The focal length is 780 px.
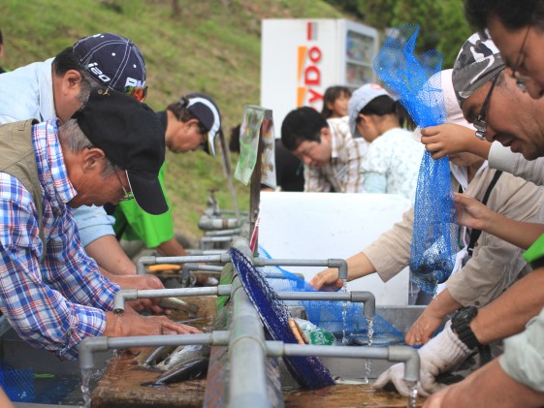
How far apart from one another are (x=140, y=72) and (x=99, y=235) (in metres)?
0.86

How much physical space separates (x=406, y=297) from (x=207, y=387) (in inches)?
104

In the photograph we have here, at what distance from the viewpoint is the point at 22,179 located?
2443 mm

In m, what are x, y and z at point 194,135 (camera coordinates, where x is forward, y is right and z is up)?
(5.39, -0.54, 0.47)

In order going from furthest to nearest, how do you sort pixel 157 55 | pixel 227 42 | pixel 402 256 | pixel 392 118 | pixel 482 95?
pixel 227 42, pixel 157 55, pixel 392 118, pixel 402 256, pixel 482 95

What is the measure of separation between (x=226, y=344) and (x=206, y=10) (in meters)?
22.5

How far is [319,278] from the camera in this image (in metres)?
3.76

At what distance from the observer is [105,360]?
322cm

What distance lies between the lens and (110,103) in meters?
2.64

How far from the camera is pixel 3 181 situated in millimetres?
2378

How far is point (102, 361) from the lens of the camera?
322cm

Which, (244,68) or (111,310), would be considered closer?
(111,310)

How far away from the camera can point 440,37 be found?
22879 mm

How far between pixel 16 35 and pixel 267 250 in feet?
37.1

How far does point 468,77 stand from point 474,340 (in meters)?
0.88

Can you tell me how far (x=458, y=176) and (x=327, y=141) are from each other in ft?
9.32

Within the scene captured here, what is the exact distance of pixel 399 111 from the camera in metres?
6.03

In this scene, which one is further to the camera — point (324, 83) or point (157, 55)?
point (157, 55)

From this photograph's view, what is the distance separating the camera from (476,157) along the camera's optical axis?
328 cm

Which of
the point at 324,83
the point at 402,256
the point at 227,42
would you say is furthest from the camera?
the point at 227,42

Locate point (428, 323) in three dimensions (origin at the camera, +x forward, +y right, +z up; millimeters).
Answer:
(3026, 602, -460)

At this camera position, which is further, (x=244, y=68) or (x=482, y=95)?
(x=244, y=68)

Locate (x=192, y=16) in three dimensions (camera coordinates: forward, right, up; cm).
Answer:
(2244, -228, 537)
